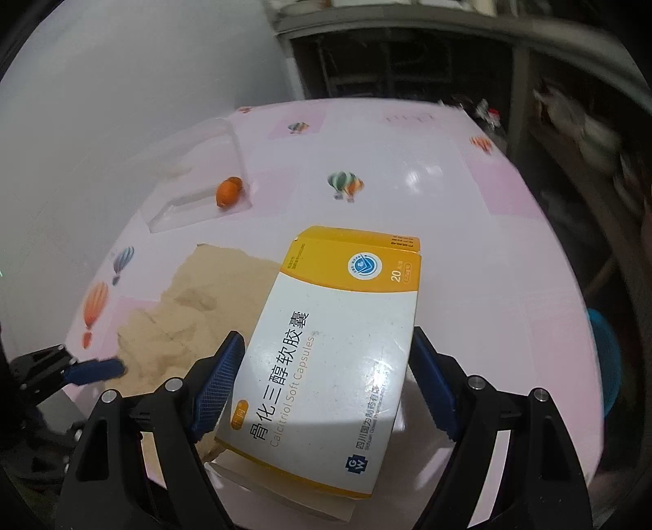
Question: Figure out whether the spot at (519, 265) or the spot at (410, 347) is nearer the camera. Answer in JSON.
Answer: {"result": "spot at (410, 347)"}

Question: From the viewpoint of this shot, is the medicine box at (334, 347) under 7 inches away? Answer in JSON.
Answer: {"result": true}

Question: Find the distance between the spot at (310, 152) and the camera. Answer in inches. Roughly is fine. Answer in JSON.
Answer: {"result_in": 13}

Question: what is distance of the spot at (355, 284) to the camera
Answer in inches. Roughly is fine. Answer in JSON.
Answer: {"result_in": 5}

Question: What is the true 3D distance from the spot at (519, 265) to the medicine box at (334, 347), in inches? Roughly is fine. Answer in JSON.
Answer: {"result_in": 7}

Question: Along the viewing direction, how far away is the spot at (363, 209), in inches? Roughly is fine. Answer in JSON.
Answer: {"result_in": 9}

